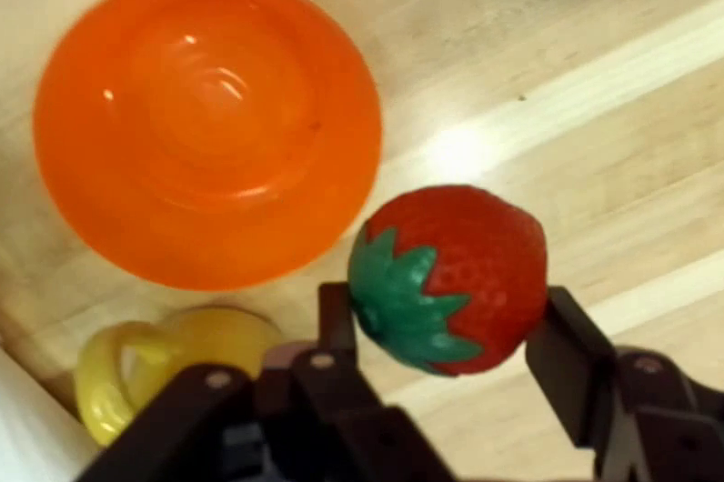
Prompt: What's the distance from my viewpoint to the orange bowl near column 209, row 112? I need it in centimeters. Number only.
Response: 26.7

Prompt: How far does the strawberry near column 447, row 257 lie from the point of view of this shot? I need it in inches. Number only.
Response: 5.7

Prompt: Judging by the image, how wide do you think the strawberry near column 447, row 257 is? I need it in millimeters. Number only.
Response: 45

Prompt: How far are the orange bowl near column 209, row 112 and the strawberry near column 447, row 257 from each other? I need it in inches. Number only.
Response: 6.1

